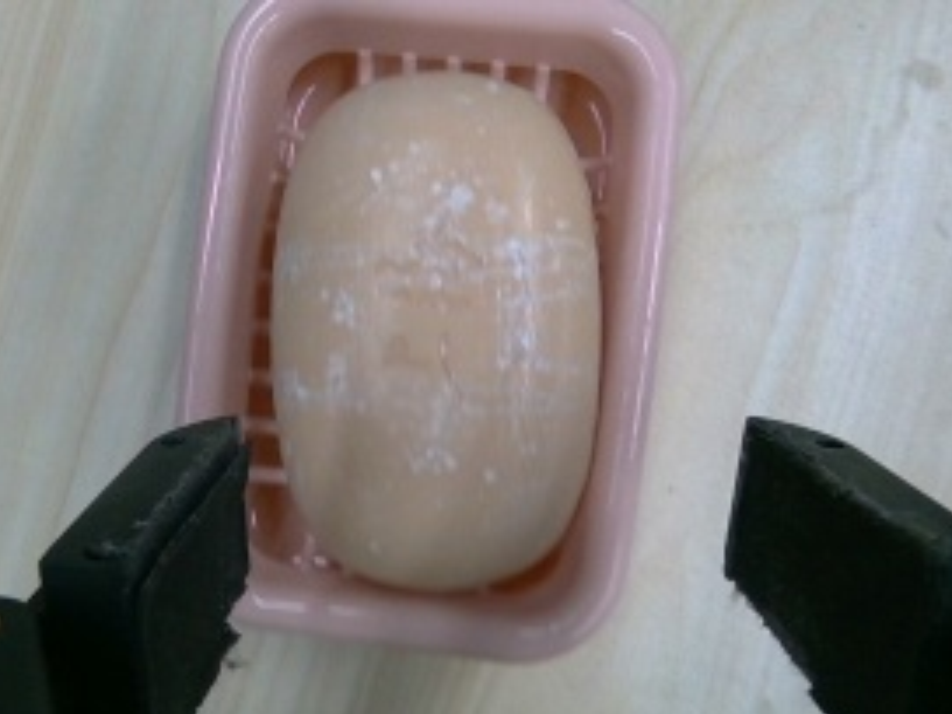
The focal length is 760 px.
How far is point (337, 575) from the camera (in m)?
0.147
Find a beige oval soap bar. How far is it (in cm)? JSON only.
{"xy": [435, 260], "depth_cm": 12.3}
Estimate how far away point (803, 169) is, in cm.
16.3
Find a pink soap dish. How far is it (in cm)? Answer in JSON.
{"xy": [579, 50], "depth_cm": 13.8}
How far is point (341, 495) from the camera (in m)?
0.128
